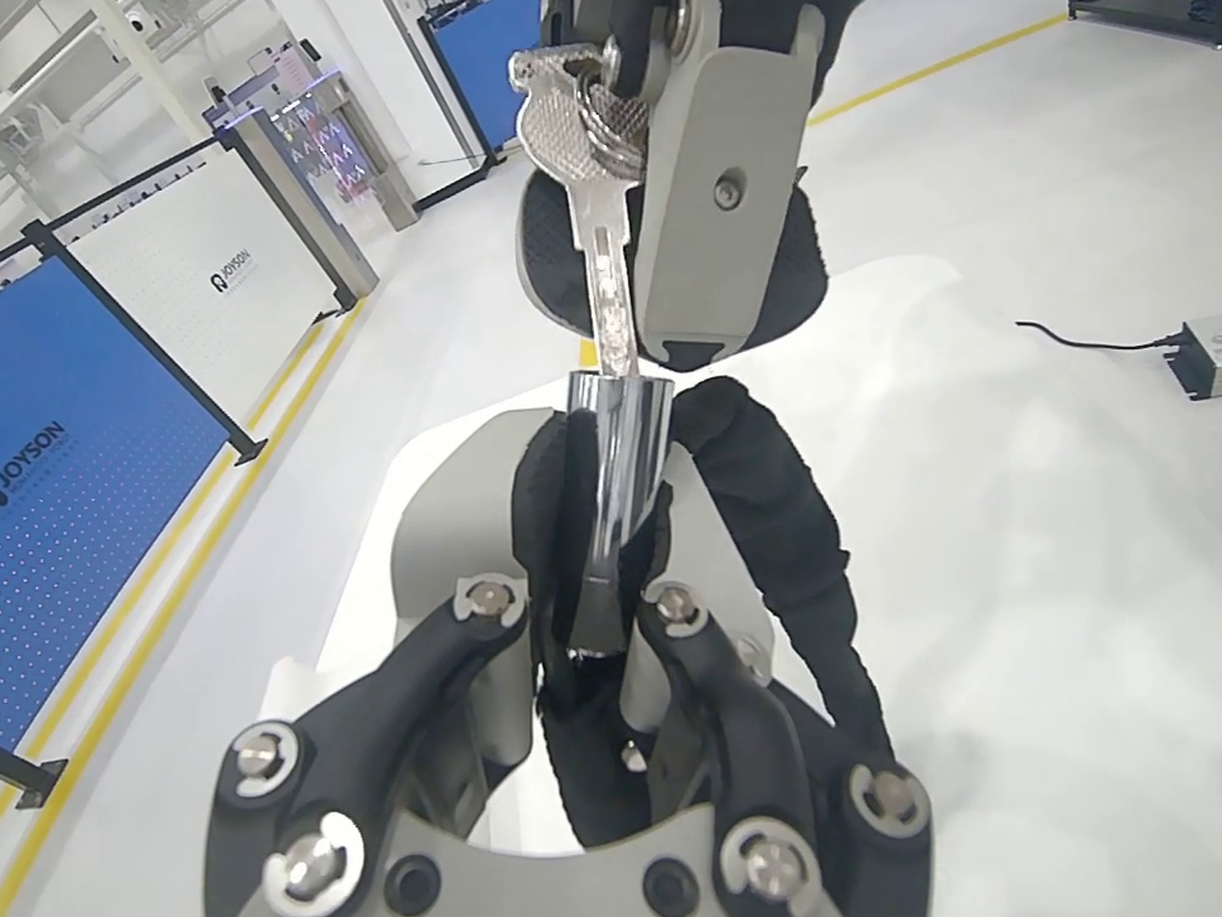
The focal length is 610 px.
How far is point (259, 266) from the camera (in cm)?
321.9
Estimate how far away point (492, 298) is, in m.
2.810
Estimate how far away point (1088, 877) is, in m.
0.215
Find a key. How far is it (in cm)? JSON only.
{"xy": [551, 125], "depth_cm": 10.5}
